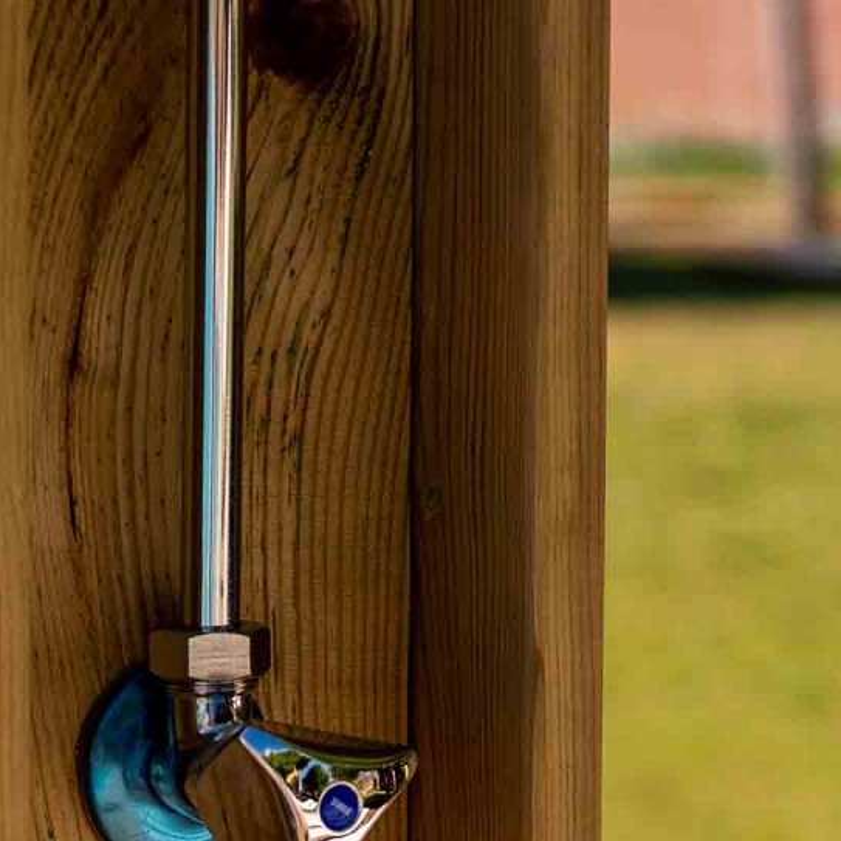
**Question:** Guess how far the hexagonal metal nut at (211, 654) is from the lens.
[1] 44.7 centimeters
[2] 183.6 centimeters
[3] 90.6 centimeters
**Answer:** [3]

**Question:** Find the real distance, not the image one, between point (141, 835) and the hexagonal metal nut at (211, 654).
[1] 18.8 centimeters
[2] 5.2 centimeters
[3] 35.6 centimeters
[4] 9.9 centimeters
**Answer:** [2]

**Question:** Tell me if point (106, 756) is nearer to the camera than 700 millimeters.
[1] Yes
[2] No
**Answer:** [2]

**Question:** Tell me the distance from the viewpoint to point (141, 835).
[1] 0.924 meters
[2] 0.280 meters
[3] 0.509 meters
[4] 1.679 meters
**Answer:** [1]

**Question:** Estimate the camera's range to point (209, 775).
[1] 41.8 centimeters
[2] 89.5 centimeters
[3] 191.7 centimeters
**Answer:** [2]

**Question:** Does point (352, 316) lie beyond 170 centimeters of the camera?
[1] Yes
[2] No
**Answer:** [2]

